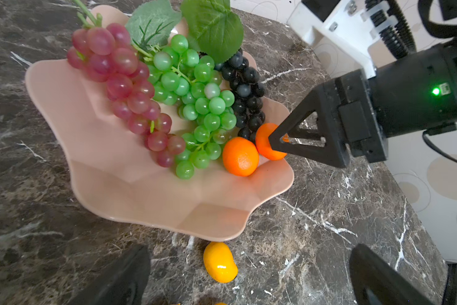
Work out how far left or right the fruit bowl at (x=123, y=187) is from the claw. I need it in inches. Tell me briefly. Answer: Approximately 3.9 inches to the left.
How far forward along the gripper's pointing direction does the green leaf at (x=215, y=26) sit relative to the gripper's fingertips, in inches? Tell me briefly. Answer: Looks like 7.8 inches.
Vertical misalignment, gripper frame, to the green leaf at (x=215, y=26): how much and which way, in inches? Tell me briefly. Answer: 3.5 inches up in the wrist view.
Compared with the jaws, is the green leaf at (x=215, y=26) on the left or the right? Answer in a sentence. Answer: The answer is left.
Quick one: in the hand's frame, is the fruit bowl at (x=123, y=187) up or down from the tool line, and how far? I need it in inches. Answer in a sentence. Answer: Go 0.8 inches down.
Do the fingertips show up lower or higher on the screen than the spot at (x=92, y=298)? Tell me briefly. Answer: In the picture, the fingertips appear higher than the spot at (x=92, y=298).
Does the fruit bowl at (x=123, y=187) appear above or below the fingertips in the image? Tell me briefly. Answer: The fruit bowl at (x=123, y=187) appears above the fingertips in the image.
